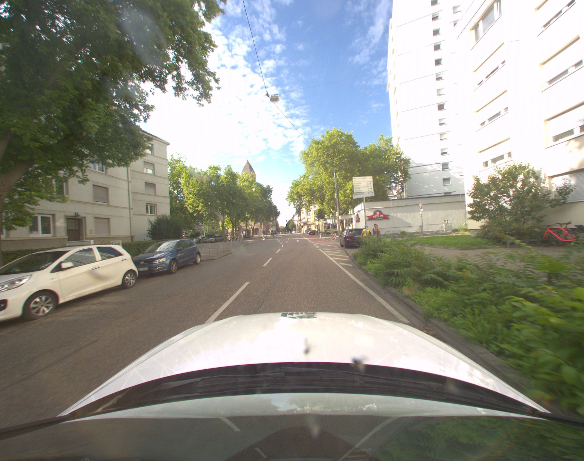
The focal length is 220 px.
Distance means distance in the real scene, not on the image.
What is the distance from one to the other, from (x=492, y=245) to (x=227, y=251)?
1678 cm

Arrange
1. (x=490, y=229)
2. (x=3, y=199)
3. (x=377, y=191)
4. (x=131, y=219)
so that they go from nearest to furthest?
(x=3, y=199)
(x=490, y=229)
(x=131, y=219)
(x=377, y=191)

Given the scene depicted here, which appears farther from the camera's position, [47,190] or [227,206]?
[227,206]

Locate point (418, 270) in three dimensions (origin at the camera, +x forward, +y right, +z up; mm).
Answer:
(4450, 2495, -823)

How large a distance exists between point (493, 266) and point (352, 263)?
6.05 metres

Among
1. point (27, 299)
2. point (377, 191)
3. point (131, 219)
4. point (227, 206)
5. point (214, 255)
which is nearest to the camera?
point (27, 299)

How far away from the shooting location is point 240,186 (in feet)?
199

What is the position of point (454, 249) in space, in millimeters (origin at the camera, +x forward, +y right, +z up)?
(10716, 7745, -1004)

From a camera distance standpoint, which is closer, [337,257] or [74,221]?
[337,257]

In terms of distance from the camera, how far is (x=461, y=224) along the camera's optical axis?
2578 cm

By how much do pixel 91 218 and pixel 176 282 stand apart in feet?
63.5

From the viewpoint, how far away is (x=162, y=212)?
33694 mm

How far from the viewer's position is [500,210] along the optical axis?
11560mm

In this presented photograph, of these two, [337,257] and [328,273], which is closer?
[328,273]

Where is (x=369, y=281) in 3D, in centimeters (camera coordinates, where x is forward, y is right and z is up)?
(625, 209, -149)

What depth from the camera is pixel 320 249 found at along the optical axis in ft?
53.6

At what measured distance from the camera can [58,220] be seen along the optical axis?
16980mm

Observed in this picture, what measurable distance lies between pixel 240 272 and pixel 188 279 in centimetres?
179

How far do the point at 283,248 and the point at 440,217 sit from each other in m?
20.0

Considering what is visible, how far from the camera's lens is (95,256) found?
7275mm

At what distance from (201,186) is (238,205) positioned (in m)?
10.5

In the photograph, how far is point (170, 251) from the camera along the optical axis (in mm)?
9291

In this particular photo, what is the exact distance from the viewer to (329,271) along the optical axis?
7.97 meters
